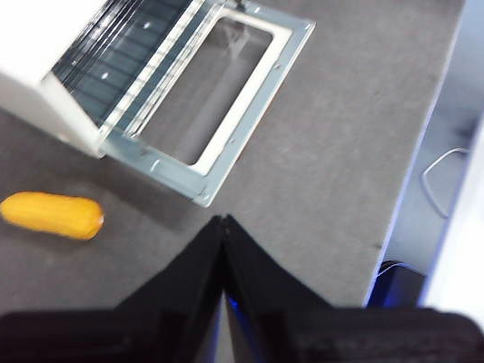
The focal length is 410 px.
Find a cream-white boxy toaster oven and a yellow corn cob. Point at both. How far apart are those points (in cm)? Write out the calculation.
Cream-white boxy toaster oven: pixel (109, 35), depth: about 60.8 cm
Yellow corn cob: pixel (73, 217), depth: about 48.2 cm
Offset in the image plane: about 24.6 cm
Depth offset = 60.8 - 48.2 = 12.6 cm
Straight-line distance = sqrt(offset in the image plane^2 + depth offset^2) = sqrt(24.6^2 + 12.6^2) = 27.6 cm
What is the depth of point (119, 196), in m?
0.53
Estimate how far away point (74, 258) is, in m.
0.50
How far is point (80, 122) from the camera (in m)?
0.46
